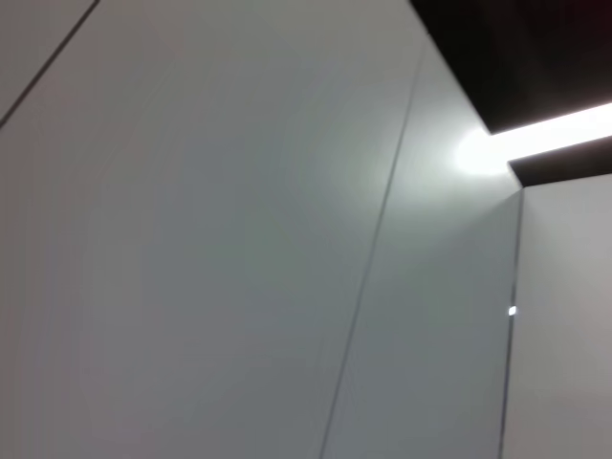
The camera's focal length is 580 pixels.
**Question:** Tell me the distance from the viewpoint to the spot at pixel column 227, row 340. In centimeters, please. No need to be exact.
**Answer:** 50 centimeters

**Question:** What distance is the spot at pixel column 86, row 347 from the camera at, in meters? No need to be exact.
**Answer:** 0.42 meters

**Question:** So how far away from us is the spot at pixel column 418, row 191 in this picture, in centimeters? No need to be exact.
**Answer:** 83 centimeters

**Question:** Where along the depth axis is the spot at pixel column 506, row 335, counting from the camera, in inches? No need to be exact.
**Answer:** 40 inches

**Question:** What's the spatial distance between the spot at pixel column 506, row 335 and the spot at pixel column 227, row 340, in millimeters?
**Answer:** 672 millimeters

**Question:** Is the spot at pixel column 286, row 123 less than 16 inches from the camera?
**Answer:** No

